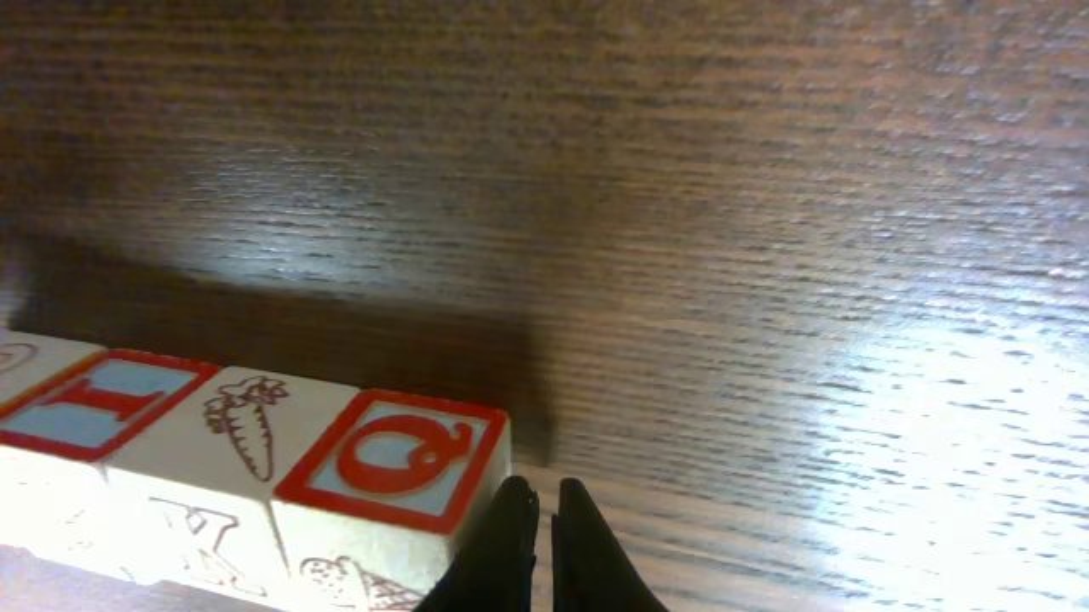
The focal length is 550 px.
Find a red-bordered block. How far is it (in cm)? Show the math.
Pixel: (455, 430)
Endpoints: (317, 440), (484, 475)
Size in the image = √((484 - 317)² + (475 - 440)²) = 171 px
Real size ≈ 2.9 cm
Distance = focal length · real size / size in the image = 550 · 2.9 / 171 = 9.3 cm
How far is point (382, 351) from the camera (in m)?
0.102
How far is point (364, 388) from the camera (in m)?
0.107
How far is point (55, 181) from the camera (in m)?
0.102
